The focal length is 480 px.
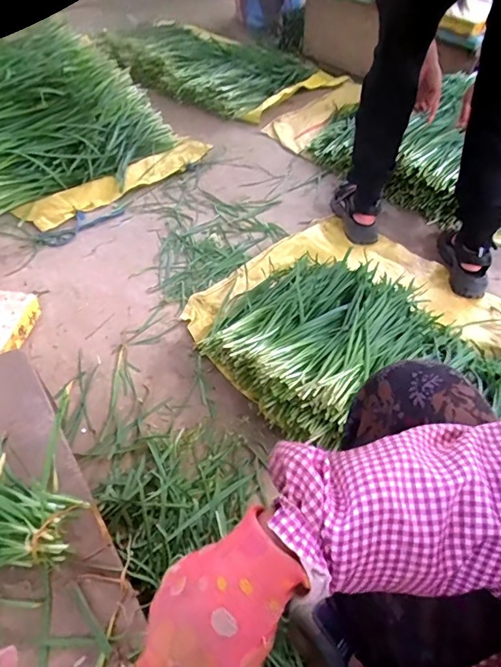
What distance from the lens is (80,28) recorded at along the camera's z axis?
202.4 cm

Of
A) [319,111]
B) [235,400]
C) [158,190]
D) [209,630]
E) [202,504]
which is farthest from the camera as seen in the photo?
[319,111]

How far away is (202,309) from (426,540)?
75.5cm

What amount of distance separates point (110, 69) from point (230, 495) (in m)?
1.22

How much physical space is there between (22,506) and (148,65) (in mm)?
1593

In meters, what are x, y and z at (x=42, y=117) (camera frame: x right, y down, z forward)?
(-0.535, -0.557, 1.223)

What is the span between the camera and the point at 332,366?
75.3 cm

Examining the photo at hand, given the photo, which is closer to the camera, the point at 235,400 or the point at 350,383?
the point at 350,383

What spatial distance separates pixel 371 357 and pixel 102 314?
0.56 metres

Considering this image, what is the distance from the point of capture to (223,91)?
4.775 feet

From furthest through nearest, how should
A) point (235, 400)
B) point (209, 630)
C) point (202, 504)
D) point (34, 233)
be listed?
1. point (34, 233)
2. point (235, 400)
3. point (202, 504)
4. point (209, 630)

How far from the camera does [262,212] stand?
1.23m

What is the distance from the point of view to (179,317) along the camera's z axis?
98.3cm

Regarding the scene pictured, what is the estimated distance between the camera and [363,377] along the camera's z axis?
755 mm

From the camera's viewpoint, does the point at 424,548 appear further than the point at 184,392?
No

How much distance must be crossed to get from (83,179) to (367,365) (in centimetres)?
90.3

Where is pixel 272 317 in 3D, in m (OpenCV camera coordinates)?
(0.040, -0.029, 0.856)

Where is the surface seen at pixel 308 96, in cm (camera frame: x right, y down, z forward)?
(19.5, -80.2, 160.8)

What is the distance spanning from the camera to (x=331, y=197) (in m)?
1.26

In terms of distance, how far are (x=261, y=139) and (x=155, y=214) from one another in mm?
478

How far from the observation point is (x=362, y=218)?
3.700ft

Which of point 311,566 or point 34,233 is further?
point 34,233

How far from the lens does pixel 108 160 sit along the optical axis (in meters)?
1.27
